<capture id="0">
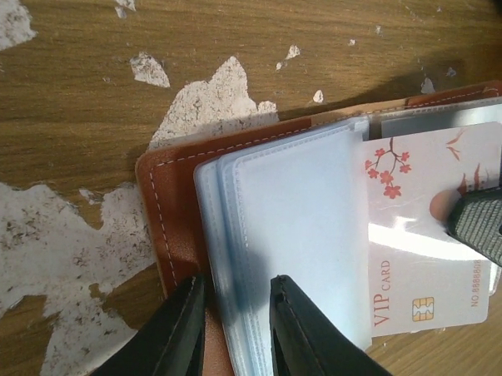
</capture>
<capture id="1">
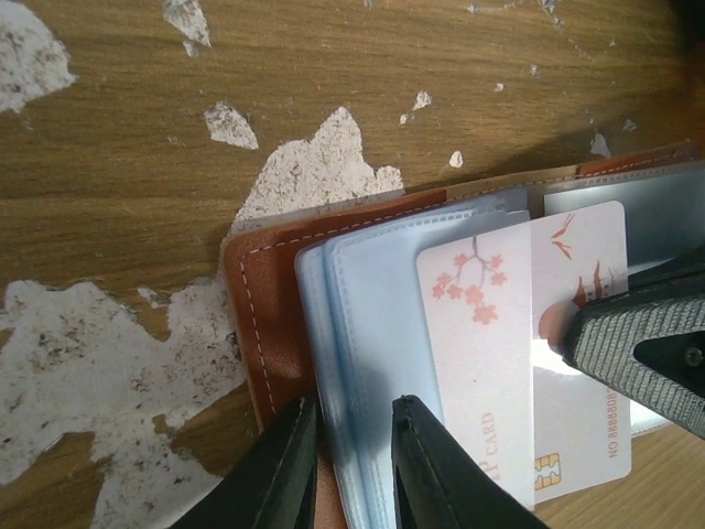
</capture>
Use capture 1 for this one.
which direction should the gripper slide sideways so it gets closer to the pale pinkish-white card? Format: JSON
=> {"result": "right"}
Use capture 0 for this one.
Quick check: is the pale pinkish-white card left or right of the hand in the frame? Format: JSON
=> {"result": "right"}
